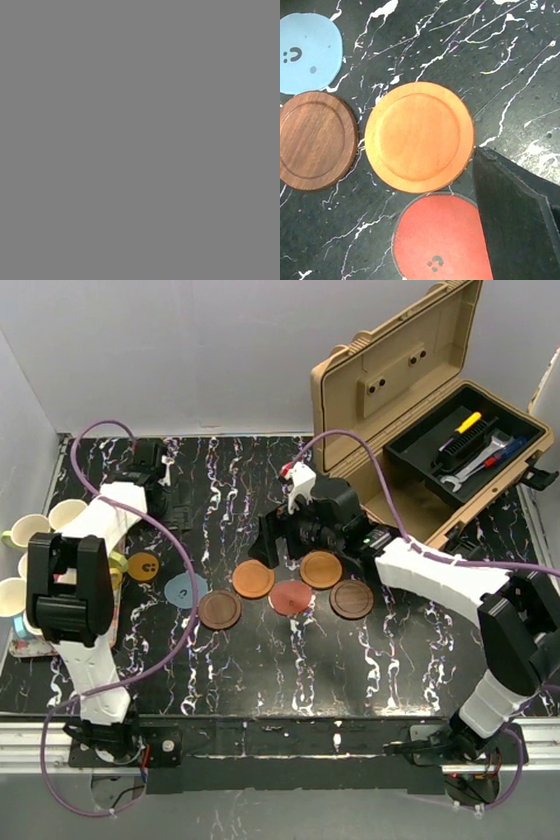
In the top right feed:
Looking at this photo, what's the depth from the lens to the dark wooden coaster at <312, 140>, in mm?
320
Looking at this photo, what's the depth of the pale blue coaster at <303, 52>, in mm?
347
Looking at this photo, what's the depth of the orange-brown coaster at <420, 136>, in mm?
289
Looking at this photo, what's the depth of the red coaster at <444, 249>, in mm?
271
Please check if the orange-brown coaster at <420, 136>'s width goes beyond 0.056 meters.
Yes.
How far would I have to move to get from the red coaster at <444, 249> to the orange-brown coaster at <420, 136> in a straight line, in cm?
8.8
